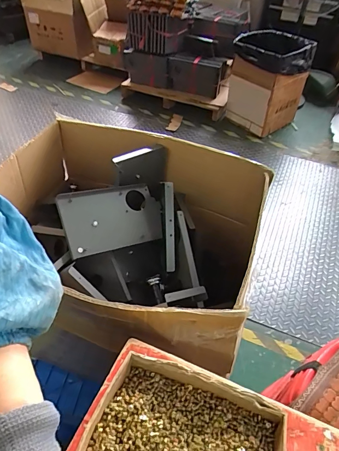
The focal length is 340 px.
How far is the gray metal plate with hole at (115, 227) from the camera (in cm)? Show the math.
Endpoints: (62, 228), (159, 204)
Real size: about 22.7 cm
Size in the image = sqrt((159 - 62)^2 + (228 - 204)^2) = 100 px
Depth = focal length * real size / size in the image = 340 * 22.7 / 100 = 77.2 cm
